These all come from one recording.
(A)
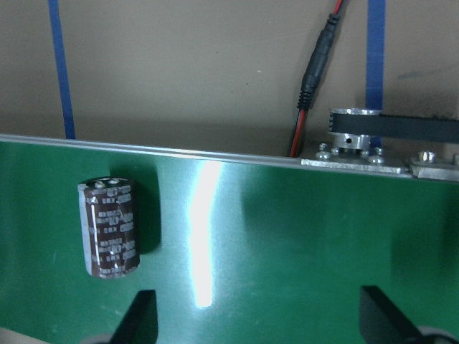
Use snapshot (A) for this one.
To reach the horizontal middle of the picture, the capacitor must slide right.
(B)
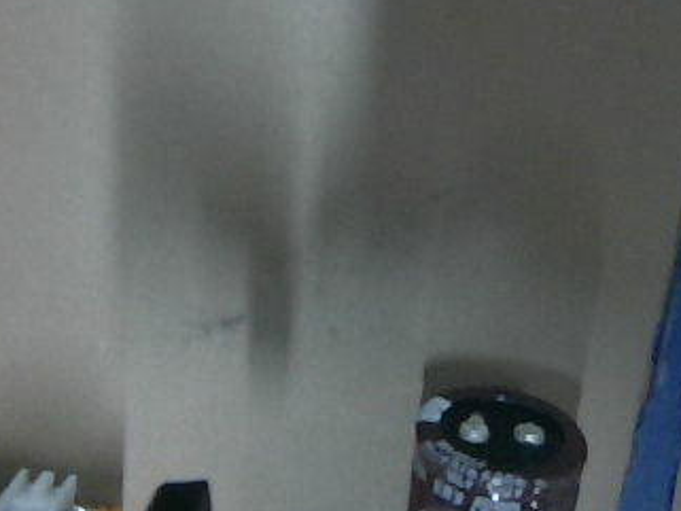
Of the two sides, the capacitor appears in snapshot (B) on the right.
